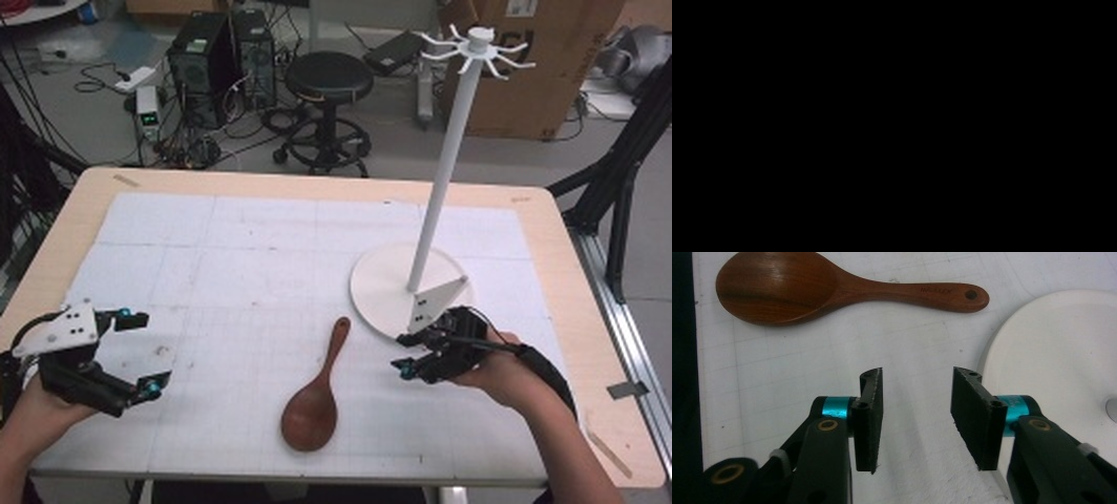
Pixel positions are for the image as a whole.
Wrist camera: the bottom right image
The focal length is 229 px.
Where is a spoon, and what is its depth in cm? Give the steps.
Position in the image: (830, 288)
Endpoints: (716, 289), (983, 289)
Size in pixels = 983 − 716 = 267 px
True size ≈ 20.4 cm
Depth = focal length × true size ÷ size in pixels = 229 × 20.4 ÷ 267 = 17.5 cm
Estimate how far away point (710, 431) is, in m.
0.154
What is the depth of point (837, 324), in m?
0.181
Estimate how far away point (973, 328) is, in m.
0.186
